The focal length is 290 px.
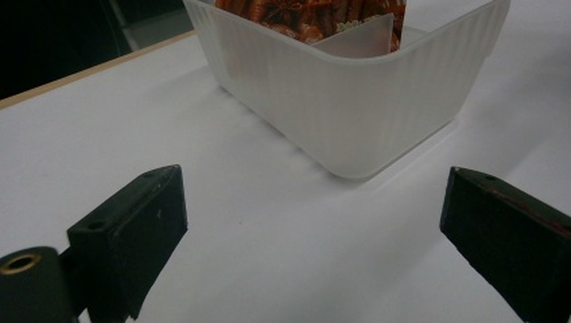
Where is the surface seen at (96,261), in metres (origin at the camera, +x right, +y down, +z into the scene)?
(-0.041, 0.022, 0.062)

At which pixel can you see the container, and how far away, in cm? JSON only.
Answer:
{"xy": [350, 115], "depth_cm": 15.2}

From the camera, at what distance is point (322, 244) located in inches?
6.76

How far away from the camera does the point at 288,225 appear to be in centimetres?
18.3

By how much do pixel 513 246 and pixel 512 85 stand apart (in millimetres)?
259

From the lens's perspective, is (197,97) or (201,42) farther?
(197,97)

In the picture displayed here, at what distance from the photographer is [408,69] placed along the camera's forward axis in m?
0.143

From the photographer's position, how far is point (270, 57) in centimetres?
18.1

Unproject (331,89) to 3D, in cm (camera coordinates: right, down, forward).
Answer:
(2.3, -3.6, 14.7)

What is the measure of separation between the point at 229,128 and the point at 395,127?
0.146 meters

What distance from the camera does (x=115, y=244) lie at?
62mm

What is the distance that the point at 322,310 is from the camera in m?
0.146

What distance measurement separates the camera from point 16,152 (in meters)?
0.272

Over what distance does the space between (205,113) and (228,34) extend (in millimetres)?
89

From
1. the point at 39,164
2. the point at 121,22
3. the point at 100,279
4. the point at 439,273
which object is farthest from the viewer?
the point at 121,22

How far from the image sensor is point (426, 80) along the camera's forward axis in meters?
0.160

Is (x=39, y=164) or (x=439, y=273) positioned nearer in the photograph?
(x=439, y=273)
